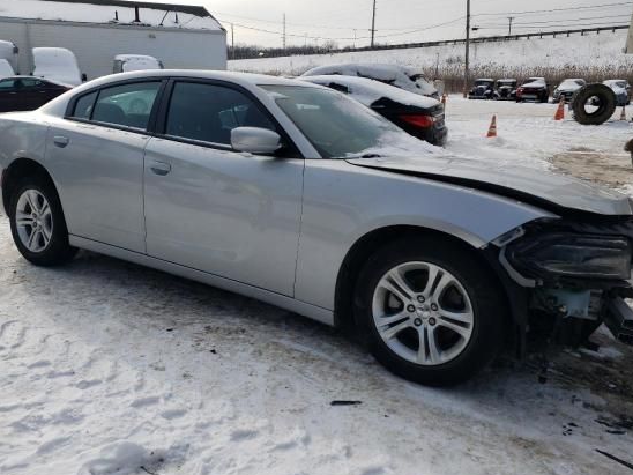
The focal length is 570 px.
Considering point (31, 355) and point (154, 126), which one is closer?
point (31, 355)

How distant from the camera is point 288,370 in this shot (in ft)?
9.82

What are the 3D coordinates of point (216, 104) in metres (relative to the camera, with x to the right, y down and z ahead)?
(-0.63, -0.84, 3.60)

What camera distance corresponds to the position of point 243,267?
3.31 meters

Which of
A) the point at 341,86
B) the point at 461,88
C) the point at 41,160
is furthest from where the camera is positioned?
the point at 461,88

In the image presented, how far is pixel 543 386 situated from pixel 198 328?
6.41 ft

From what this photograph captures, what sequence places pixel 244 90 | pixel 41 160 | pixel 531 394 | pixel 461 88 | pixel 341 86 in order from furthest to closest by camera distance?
pixel 461 88, pixel 341 86, pixel 41 160, pixel 244 90, pixel 531 394

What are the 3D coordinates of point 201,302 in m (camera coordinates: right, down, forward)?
(-0.77, 0.44, 3.85)

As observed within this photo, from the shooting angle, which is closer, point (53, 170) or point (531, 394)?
point (531, 394)

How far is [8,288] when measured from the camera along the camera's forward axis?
3.94 m

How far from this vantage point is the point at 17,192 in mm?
4389

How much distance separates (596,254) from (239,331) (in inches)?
78.0

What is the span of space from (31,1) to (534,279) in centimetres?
4260

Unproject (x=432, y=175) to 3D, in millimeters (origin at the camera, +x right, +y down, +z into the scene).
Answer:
(583, -314, 2872)

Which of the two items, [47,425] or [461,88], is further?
[461,88]

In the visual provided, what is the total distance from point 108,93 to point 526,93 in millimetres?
36303

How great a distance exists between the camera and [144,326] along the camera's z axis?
344cm

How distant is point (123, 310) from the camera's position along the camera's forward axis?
366 cm

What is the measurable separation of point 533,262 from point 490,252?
185 mm

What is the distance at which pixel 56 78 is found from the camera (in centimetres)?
2356

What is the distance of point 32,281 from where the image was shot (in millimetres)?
4092

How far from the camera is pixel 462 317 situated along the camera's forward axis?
2.71 m

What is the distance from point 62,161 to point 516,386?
3326mm
